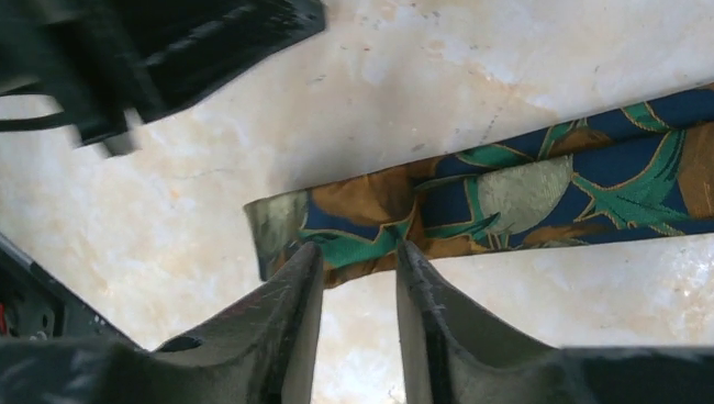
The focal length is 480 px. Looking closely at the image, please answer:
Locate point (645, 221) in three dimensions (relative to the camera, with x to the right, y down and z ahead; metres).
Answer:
(0.104, 0.007, 0.167)

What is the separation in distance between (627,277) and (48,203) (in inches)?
15.15

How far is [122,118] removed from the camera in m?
0.166

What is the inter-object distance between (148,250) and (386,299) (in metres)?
0.173

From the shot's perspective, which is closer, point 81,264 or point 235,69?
point 235,69

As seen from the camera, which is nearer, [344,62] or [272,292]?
[272,292]

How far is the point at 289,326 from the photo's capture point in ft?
0.277

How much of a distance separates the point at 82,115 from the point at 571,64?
0.174 meters

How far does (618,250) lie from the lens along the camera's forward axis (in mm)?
186

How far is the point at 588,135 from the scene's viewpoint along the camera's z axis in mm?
177

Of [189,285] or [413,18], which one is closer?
[413,18]

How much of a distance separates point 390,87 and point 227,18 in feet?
0.251

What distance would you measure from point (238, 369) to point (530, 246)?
16.0 centimetres

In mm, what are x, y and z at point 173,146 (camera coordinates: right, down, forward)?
(-111, -34, 289)

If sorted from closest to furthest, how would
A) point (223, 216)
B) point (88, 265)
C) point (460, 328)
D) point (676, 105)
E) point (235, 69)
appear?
point (460, 328), point (676, 105), point (235, 69), point (223, 216), point (88, 265)

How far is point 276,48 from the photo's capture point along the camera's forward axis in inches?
7.67

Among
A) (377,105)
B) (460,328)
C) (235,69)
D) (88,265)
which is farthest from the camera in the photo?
(88,265)

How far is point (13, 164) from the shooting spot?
375 millimetres

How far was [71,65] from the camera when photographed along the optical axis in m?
0.143

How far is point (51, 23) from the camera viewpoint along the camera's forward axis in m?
0.131

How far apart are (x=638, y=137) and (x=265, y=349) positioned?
159mm

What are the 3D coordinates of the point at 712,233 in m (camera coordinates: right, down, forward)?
(0.128, 0.011, 0.166)

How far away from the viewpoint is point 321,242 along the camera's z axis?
0.195 meters
